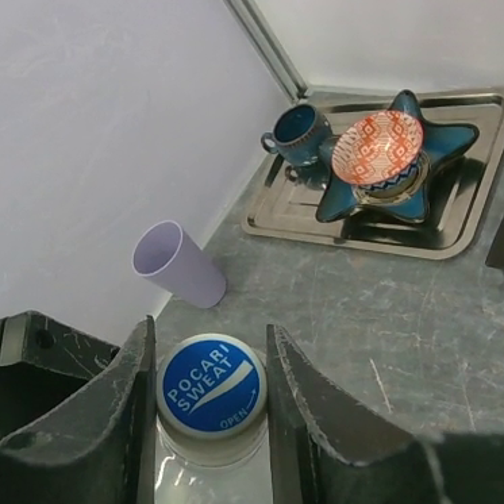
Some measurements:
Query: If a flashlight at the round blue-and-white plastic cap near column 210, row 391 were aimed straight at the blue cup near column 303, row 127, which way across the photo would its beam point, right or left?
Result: right
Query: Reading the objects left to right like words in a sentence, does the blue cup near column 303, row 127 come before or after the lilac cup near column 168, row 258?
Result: after
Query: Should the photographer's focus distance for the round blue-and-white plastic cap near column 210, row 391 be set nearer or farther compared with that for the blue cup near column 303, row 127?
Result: nearer
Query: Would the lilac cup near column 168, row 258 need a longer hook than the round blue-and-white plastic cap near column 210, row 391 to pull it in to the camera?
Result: yes
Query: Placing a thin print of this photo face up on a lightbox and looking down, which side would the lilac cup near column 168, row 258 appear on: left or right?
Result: left
